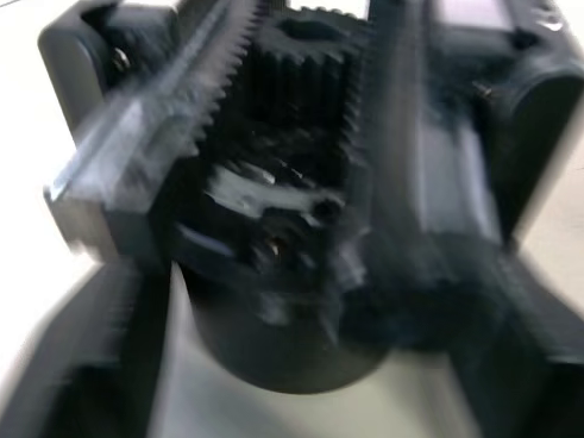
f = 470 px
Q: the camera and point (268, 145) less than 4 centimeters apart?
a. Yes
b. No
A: b
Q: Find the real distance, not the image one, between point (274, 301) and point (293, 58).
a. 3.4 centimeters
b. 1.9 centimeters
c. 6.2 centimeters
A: a
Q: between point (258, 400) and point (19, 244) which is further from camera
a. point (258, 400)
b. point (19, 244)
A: b
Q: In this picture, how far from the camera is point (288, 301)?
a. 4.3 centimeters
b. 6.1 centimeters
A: b
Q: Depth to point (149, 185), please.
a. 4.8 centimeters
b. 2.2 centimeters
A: a
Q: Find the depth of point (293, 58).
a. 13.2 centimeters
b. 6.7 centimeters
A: b
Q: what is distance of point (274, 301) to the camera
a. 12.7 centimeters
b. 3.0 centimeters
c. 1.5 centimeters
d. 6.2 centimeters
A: d
